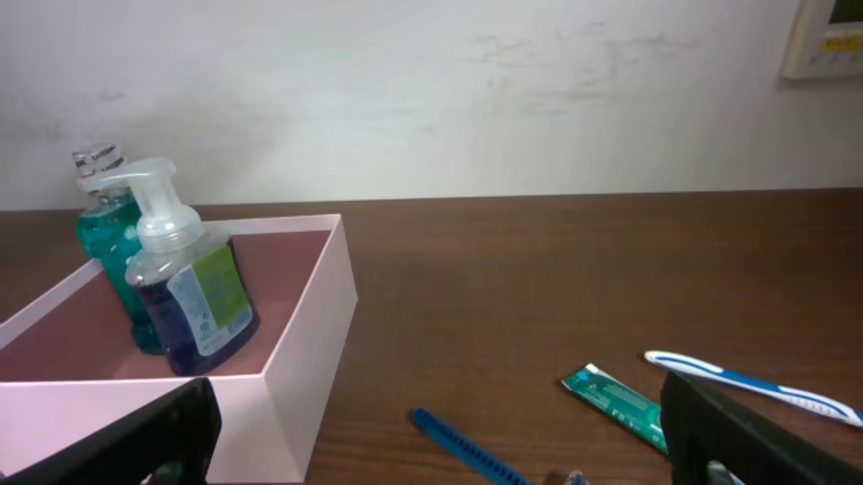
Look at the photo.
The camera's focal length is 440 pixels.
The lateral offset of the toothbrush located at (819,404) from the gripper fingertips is 24.7 cm right.
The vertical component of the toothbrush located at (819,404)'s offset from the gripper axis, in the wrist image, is 13.7 cm down.
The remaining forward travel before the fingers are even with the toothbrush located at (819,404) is 13.7 cm.
